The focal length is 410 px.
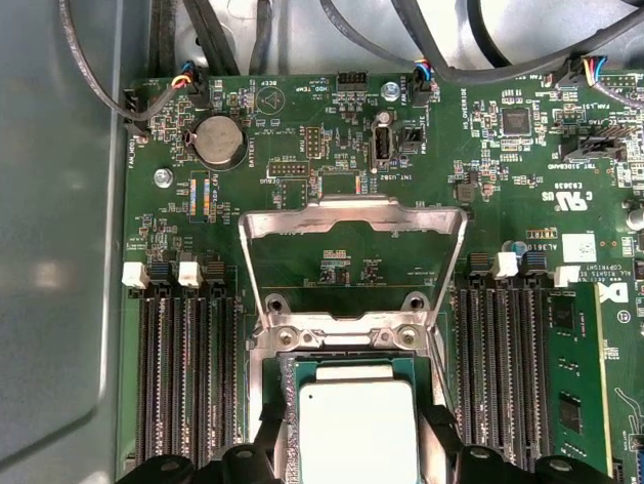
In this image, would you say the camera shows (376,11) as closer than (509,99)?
No

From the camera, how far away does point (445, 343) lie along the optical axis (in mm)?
157

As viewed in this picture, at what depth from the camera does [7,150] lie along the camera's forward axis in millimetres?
110

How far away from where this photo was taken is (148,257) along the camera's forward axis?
0.164 metres

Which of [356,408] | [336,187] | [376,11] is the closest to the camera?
[356,408]

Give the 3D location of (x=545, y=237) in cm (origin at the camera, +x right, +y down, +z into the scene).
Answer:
(9.0, -0.2, 16.2)

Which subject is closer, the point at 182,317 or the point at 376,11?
the point at 182,317

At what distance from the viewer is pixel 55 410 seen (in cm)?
12.7

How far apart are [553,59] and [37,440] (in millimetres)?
224

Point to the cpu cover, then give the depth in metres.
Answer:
(355, 215), 0.108 metres

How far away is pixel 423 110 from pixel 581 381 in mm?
116

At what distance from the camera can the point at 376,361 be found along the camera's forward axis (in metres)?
0.150

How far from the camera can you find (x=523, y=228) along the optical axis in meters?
0.162

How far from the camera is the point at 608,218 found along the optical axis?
162 millimetres

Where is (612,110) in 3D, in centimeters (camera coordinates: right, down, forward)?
(12.1, -5.5, 16.7)

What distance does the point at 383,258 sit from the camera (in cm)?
16.2

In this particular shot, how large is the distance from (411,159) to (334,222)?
7.0 cm

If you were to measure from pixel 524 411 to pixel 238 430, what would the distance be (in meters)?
0.110
